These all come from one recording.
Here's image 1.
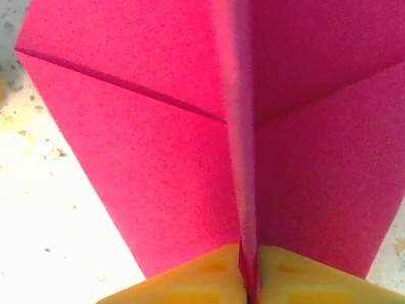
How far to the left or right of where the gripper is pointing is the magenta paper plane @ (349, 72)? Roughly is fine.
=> Right 2 cm.
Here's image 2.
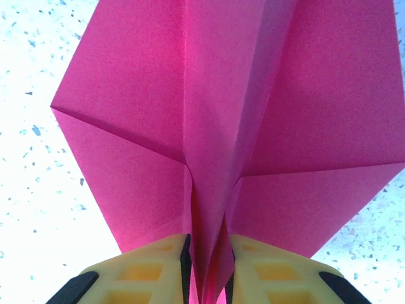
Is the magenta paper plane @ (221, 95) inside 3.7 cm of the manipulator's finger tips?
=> No.
